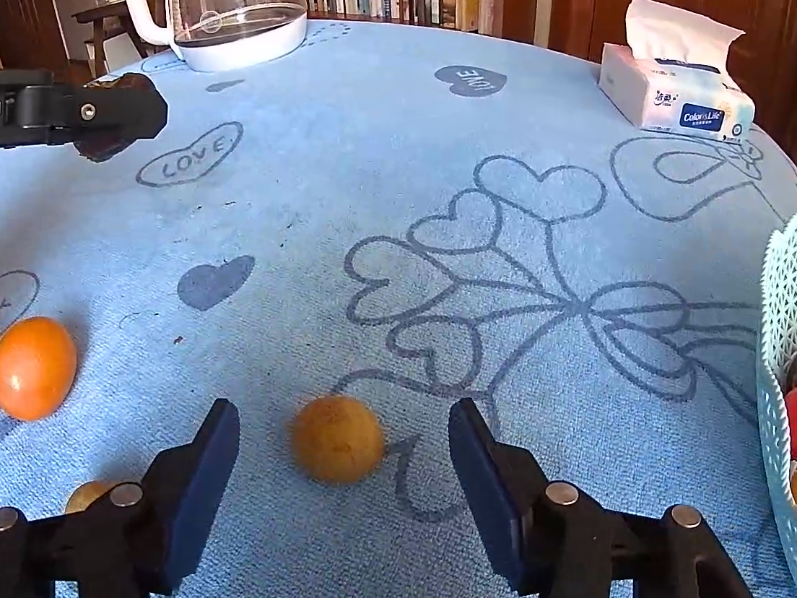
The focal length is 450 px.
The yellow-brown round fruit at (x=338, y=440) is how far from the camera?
12.1 centimetres.
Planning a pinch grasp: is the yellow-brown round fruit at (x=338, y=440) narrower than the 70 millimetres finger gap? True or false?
True.
